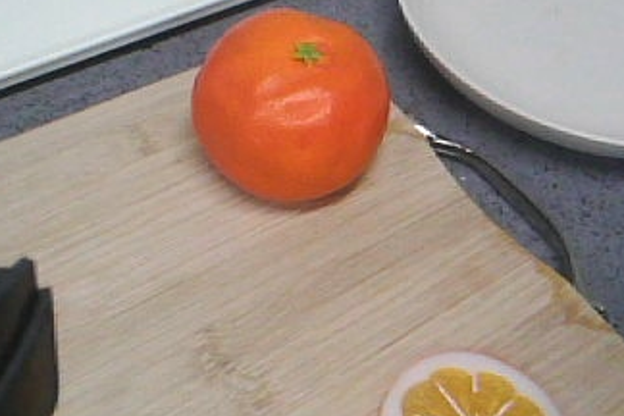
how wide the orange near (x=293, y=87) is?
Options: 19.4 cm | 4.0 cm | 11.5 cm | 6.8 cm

6.8 cm

